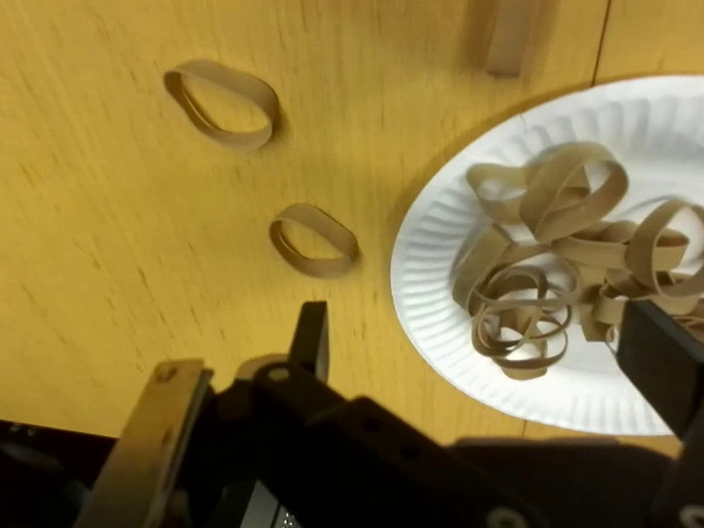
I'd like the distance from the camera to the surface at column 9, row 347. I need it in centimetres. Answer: 47.3 cm
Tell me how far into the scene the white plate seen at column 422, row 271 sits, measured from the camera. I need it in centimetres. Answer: 27.8 cm
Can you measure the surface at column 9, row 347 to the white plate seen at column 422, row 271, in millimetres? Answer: 385 mm
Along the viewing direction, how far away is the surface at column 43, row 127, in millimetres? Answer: 288 mm
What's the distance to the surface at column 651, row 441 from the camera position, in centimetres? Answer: 34.4 cm
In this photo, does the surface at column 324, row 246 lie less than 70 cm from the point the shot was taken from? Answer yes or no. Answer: yes
